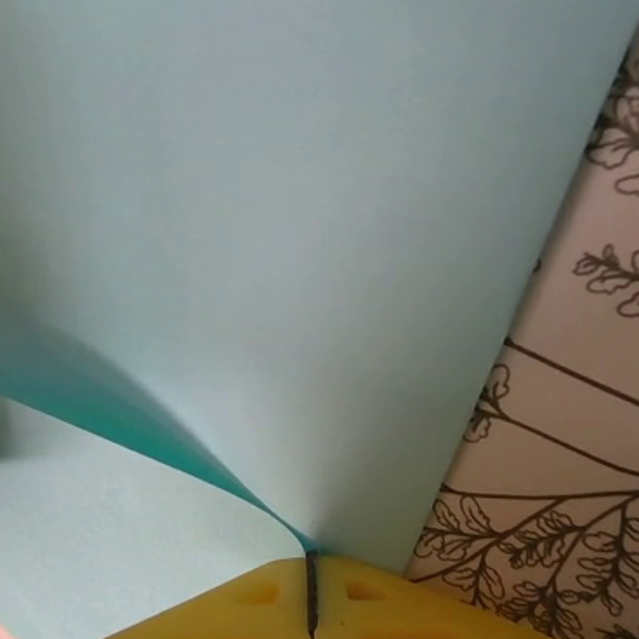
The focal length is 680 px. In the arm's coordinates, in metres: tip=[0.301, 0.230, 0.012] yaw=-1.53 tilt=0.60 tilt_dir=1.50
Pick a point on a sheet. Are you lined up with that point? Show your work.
Sheet: at (264, 174)
Spot straight below the gripper: (321, 579)
Error right in the picture ≈ -0.007 m
Error up in the picture ≈ 0.055 m
Picture right, in the arm's axes = (cos(yaw), sin(yaw)) = (cos(-1.53), sin(-1.53)) = (0.041, -0.999)
Picture up, in the arm's axes = (-sin(yaw), cos(yaw)) = (0.999, 0.041)
Move = error right × picture right + error up × picture up = -0.007 × (0.041, -0.999) + 0.055 × (0.999, 0.041) = (0.055, 0.009) m
Goal = tip + move = (0.301, 0.230) + (0.055, 0.009) = (0.356, 0.239) m
Distance to move = √(0.055² + 0.009²) = 0.056 m
Lined up (within 0.02 m)? 0.056 ≥ 0.02, so no
